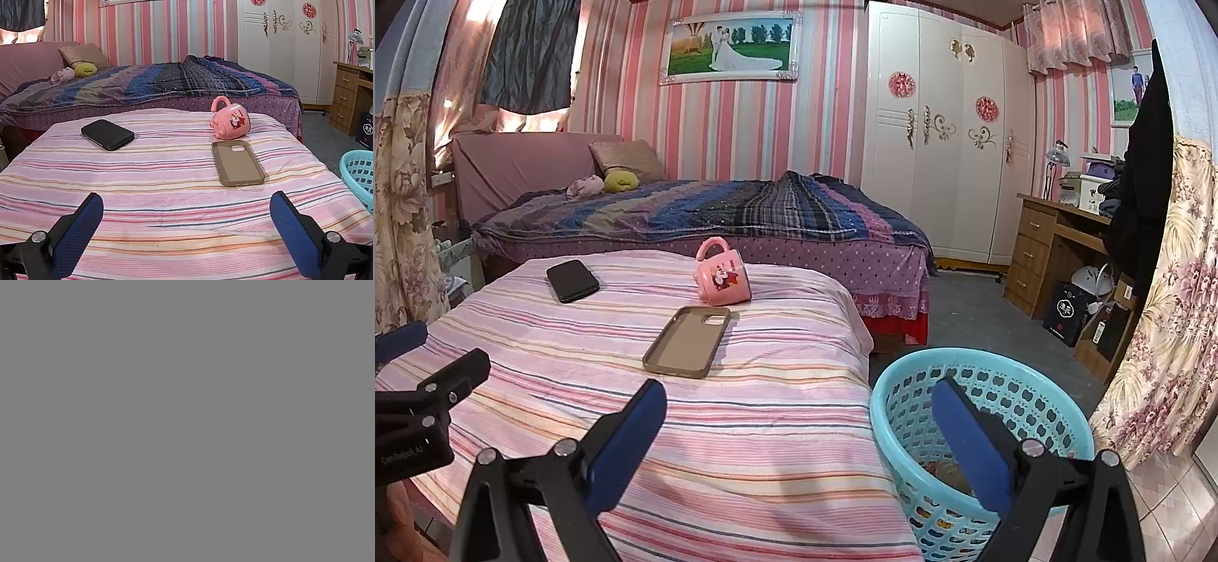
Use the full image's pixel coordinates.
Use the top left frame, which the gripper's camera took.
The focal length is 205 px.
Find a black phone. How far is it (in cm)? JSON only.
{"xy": [107, 134], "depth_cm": 47.5}
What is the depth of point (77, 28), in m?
2.523
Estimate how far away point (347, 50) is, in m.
1.823
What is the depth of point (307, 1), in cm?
187.7
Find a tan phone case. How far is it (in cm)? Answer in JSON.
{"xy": [237, 163], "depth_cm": 36.7}
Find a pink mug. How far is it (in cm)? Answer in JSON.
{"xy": [230, 122], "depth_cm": 44.0}
